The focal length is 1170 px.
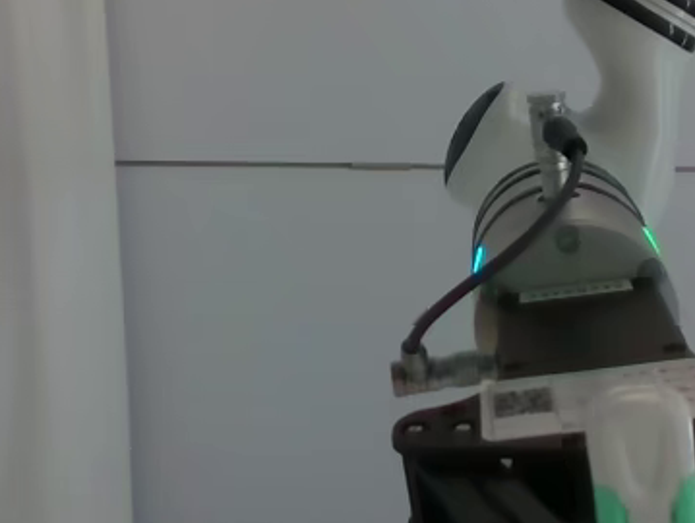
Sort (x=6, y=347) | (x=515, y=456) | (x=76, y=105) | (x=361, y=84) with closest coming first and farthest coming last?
1. (x=515, y=456)
2. (x=6, y=347)
3. (x=76, y=105)
4. (x=361, y=84)

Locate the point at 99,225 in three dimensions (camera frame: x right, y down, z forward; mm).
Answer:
(-160, -23, 778)

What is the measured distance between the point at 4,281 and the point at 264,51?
380mm

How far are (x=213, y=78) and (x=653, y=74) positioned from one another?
43.6cm

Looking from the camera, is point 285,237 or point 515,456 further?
point 285,237

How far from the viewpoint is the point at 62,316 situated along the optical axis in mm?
641

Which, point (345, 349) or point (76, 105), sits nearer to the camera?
point (76, 105)

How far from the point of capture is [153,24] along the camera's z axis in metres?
0.83

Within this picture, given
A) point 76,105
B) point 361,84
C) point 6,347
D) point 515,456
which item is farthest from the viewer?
point 361,84

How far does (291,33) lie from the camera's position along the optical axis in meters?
0.84

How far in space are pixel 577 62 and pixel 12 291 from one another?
1.550ft

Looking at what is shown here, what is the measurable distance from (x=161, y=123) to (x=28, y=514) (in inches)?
14.83

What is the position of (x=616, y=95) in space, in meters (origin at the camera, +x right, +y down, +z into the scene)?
(0.112, -0.069, 0.482)

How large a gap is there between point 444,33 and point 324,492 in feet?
1.25

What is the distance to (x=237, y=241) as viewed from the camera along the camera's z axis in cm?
88.6

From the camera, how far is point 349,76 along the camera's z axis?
0.85 m

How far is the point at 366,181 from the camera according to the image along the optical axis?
0.87m

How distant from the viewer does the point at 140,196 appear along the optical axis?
0.87 metres

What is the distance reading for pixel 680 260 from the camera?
0.90 m

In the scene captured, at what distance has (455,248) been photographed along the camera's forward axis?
893 mm

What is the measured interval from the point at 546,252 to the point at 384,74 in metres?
0.47

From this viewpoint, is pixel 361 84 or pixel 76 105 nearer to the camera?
pixel 76 105

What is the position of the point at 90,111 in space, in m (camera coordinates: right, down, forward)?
(-0.158, -0.092, 0.746)
